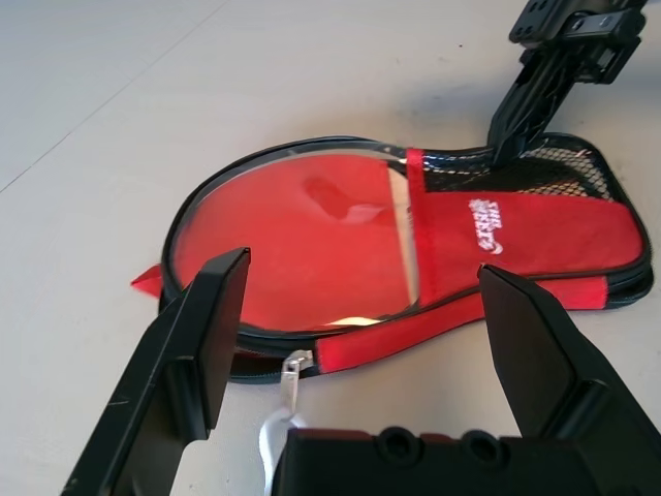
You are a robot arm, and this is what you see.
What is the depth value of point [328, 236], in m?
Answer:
around 0.241 m
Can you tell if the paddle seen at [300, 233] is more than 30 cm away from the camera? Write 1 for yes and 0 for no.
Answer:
0
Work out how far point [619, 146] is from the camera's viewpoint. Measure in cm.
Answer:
around 28.1 cm
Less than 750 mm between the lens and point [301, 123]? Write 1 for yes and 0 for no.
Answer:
1
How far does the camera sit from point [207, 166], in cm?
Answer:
around 32.8 cm
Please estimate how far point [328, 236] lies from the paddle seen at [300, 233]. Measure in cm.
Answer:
around 1.8 cm
